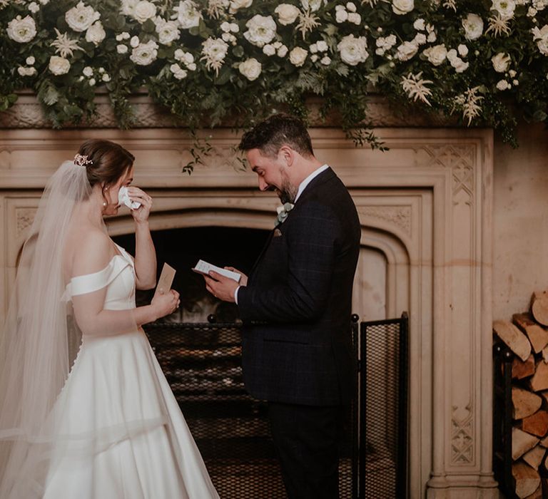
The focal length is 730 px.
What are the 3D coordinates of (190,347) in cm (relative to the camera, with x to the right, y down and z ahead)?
(-41, 48, 359)

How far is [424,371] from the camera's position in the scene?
3643 millimetres

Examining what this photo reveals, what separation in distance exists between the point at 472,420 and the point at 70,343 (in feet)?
6.67

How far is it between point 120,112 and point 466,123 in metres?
1.61

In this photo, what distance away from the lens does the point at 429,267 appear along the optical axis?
362 centimetres

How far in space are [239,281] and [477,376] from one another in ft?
4.78

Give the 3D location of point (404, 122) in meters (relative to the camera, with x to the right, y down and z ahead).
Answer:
(0.62, -0.60, 3.48)

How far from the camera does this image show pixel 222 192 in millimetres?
3574

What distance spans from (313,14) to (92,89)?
1.00 metres

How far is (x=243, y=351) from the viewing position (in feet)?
9.04

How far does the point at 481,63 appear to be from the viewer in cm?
325

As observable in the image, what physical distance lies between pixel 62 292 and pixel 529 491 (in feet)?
8.22

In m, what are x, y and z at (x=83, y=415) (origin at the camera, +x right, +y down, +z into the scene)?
(-0.65, 0.57, 2.50)

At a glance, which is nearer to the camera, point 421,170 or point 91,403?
point 91,403

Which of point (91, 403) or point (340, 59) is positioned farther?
point (340, 59)

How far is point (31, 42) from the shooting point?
122 inches

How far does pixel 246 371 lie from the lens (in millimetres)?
2713

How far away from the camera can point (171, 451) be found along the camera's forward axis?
2.64 m

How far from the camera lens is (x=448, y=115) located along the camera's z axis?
10.7 feet

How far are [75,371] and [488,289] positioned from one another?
2037 mm

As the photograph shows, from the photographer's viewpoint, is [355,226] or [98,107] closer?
[355,226]
